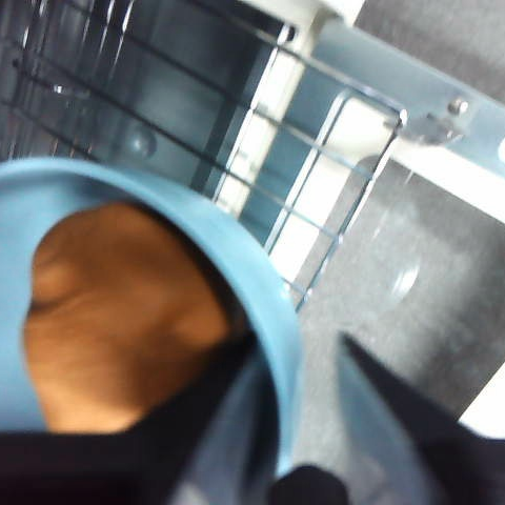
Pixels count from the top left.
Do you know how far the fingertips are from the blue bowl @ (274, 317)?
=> 23 mm
